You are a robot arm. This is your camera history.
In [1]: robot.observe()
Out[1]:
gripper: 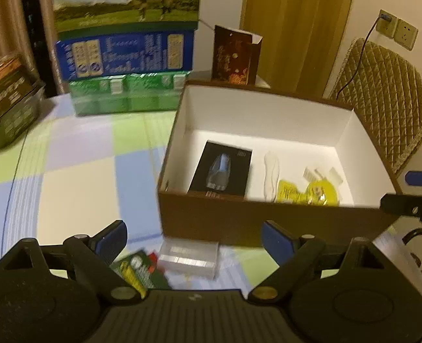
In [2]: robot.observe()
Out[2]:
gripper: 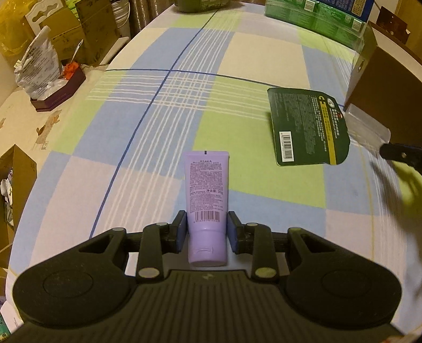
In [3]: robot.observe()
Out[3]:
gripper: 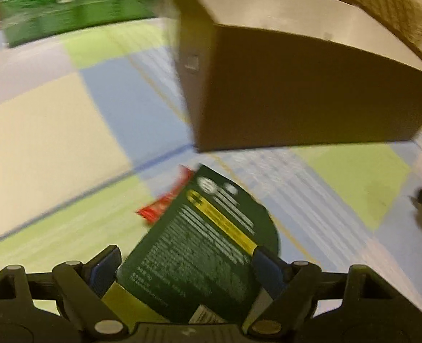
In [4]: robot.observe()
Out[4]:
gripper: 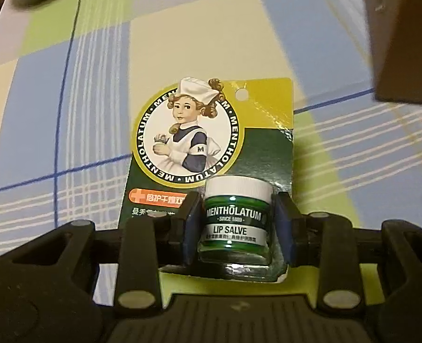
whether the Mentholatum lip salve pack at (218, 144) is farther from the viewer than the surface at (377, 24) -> No.
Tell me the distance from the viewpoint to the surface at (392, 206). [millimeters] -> Approx. 219 mm.
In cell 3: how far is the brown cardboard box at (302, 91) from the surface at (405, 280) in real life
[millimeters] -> Approx. 199 mm.
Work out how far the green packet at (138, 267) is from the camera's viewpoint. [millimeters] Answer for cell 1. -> Approx. 271 mm.
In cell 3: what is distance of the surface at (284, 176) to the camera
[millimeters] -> Approx. 238 mm.
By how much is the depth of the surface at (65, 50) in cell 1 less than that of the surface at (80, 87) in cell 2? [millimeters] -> 304 mm.
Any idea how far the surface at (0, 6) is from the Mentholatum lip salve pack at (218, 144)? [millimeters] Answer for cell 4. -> Approx. 1496 mm.
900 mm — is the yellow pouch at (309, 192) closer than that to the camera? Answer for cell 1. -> Yes.
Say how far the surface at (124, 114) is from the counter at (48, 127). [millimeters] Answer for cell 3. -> Approx. 77 mm.
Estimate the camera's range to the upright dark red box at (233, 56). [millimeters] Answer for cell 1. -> Approx. 525 mm.
